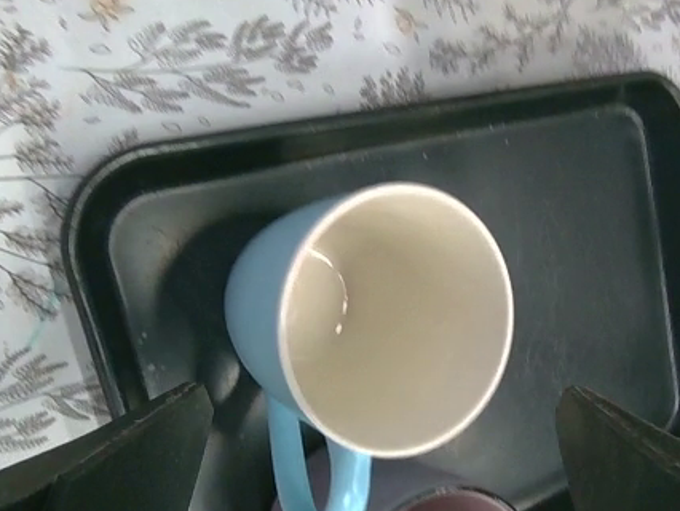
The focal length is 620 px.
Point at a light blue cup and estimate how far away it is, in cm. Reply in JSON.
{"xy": [369, 301], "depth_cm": 26.8}
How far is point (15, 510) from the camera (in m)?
0.074
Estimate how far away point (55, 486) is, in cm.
8.3
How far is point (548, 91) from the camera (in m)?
0.311
